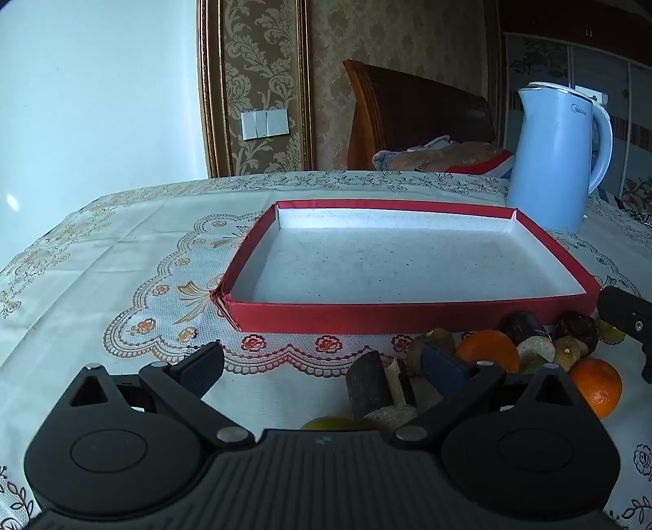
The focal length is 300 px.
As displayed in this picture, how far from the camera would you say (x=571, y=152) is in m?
0.317

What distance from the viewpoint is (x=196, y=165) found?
818mm

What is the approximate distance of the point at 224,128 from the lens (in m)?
0.799

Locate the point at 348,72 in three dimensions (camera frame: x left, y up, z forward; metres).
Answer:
(-0.107, 0.810, 1.054)

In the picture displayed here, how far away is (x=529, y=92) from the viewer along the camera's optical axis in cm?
32.4

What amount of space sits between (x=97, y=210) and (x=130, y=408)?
62.8 centimetres

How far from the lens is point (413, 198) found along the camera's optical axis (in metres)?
0.459

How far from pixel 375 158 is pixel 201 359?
3.775ft

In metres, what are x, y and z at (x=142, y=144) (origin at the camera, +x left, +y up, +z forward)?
(0.510, 0.361, 0.705)

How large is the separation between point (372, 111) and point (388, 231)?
3.168 feet

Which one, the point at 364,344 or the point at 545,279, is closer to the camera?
the point at 364,344

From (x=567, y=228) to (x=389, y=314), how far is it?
0.397 metres

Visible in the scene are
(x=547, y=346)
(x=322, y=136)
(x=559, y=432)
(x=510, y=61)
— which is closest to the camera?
(x=559, y=432)

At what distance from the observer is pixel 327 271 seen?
28.1 cm

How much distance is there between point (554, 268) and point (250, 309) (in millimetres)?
303

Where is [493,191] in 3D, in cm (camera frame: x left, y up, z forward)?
(-33.9, 15.9, 52.4)

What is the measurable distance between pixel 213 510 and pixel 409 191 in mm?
515

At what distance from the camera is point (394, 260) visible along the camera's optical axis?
0.295 metres

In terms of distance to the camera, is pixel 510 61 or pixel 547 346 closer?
pixel 547 346

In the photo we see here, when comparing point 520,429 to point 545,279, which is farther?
point 545,279

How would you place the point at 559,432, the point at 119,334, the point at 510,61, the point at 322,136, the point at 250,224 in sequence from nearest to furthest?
the point at 559,432 < the point at 119,334 < the point at 250,224 < the point at 322,136 < the point at 510,61

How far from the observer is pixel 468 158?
1.276m

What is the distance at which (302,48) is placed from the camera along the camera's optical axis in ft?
2.792
